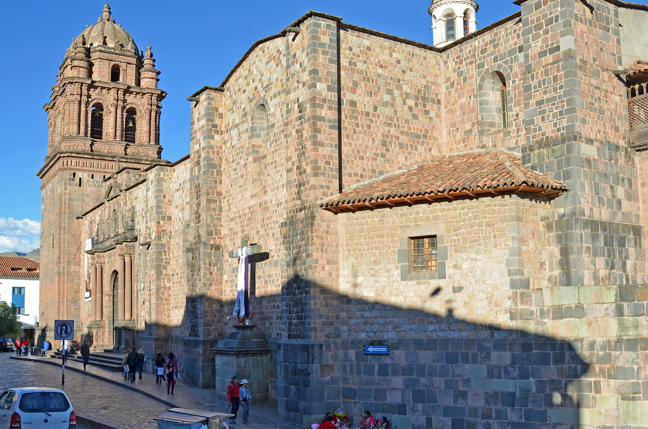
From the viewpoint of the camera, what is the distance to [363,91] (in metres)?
20.5

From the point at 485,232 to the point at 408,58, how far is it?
7535 millimetres

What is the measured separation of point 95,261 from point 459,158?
96.5 feet

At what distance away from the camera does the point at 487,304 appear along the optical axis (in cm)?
1607

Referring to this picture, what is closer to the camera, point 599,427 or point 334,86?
point 599,427

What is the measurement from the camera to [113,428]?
16.9 metres

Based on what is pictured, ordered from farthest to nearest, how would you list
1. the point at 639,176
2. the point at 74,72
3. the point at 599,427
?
the point at 74,72
the point at 639,176
the point at 599,427

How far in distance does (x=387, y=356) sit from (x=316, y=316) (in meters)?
2.32

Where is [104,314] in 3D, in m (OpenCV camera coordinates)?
(-13.33, 6.08, 39.61)

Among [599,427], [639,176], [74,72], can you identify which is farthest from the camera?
[74,72]

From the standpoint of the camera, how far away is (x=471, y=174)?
17176 millimetres

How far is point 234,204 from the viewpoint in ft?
81.5

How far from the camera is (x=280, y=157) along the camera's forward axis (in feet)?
69.3

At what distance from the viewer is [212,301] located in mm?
25606

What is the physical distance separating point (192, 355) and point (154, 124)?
26.4 metres

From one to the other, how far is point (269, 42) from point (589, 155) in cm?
1114

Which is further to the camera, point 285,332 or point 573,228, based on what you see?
point 285,332

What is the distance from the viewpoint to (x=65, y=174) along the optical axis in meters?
45.1

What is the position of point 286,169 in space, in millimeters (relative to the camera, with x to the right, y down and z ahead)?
(-1175, -1398, 20499)

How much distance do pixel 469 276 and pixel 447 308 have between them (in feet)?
3.33

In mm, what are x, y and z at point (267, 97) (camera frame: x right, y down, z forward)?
(-1931, -3974, 22473)

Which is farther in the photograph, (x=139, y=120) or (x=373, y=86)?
(x=139, y=120)

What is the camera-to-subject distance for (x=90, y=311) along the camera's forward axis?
42544mm
